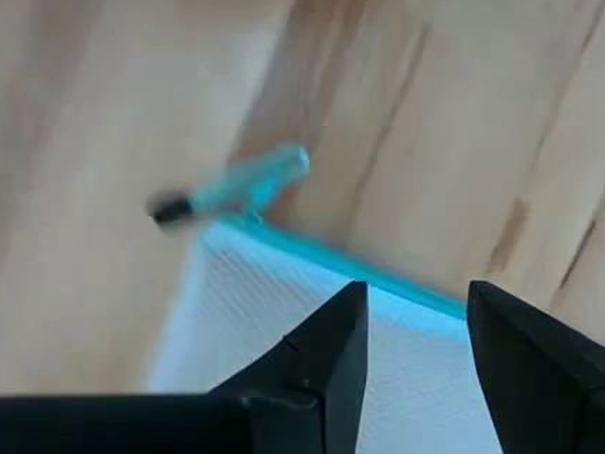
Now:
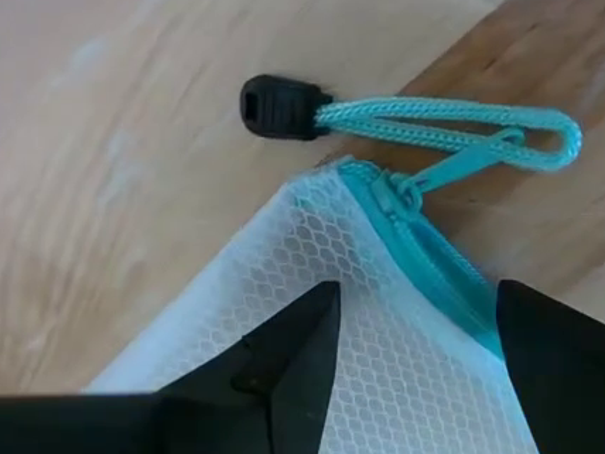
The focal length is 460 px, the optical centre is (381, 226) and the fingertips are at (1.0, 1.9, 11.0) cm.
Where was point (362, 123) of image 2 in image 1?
[216, 196]
